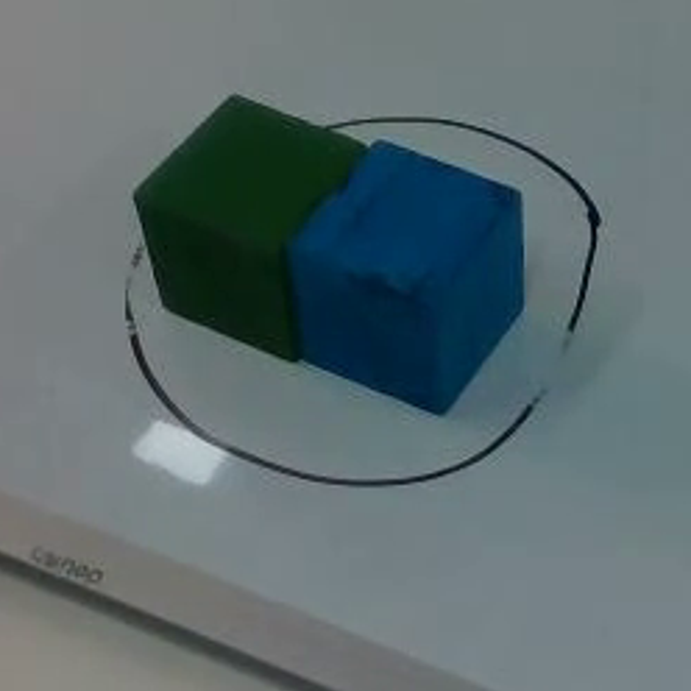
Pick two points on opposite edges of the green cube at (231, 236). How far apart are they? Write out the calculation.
Actual size ≈ 6.8 cm
Edges: (199, 322), (278, 111)
Apparent size = √((278 - 199)² + (322 - 111)²) = 225 px
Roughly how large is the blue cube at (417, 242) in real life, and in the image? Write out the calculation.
Actual size ≈ 6.7 cm
Edges: (363, 382), (447, 166)
Apparent size = √((447 - 363)² + (382 - 166)²) = 232 px
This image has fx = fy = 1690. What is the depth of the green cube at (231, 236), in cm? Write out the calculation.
Depth = focal length · actual size / apparent size = 1690 · 6.8 / 225 = 51.1 cm
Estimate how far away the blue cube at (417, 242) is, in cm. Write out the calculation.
Depth = focal length · actual size / apparent size = 1690 · 6.7 / 232 = 48.8 cm
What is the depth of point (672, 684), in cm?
44.2
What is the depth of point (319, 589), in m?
0.46
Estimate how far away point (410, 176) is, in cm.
49.0
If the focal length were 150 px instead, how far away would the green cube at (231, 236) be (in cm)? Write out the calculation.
Depth = focal length · actual size / apparent size = 150 · 6.8 / 225 = 4.5 cm
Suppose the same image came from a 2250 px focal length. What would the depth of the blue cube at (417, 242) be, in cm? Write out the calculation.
Depth = focal length · actual size / apparent size = 2250 · 6.7 / 232 = 65.0 cm
